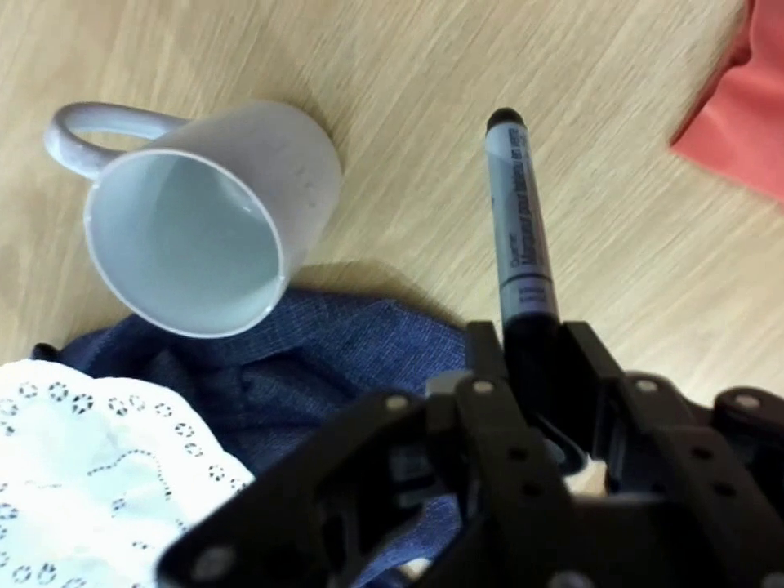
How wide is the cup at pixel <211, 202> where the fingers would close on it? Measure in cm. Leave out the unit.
11
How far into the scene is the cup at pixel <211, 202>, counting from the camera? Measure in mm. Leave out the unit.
344
